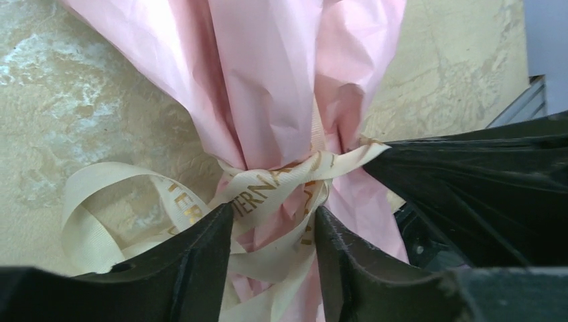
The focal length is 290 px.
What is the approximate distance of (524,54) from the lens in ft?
1.431

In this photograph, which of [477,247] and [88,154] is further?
[88,154]

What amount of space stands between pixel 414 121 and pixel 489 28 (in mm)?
192

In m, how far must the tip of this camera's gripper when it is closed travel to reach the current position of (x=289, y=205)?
0.017

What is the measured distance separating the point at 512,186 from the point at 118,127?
19.6cm

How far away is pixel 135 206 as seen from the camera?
0.179 m

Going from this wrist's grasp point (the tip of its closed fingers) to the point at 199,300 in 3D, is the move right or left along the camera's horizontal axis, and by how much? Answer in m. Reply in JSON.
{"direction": "left", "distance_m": 0.020}

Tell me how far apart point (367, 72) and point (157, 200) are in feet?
0.485

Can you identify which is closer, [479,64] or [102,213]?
[102,213]

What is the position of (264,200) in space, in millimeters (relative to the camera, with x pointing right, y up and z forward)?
(-10, -16, 126)

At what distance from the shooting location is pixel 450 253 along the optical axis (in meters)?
0.349

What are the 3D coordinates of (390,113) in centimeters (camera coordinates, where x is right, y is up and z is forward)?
(10.3, 5.0, 29.2)

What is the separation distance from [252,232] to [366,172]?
65 millimetres

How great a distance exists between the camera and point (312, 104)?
114 mm

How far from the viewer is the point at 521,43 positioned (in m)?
0.427

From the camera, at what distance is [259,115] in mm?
111

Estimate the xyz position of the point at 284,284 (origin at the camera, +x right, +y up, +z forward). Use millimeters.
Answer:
(-2, -57, 136)

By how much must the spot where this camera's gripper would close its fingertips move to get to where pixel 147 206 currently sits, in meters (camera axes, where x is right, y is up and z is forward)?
(-0.082, -0.003, 0.035)

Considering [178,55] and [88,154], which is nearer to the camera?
[178,55]

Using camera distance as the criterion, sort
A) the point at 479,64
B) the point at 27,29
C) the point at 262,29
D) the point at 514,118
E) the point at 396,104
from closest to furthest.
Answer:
the point at 262,29 < the point at 27,29 < the point at 396,104 < the point at 479,64 < the point at 514,118

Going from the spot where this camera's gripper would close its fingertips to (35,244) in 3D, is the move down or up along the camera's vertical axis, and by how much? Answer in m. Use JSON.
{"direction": "down", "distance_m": 0.020}

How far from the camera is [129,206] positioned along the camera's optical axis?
0.178 meters

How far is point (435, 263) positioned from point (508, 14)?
35.6 centimetres

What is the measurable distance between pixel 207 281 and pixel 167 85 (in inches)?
2.87

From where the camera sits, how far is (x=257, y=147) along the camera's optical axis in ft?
0.393

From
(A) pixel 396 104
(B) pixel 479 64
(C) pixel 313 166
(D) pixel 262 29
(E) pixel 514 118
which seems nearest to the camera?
(D) pixel 262 29

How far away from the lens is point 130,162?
175 millimetres
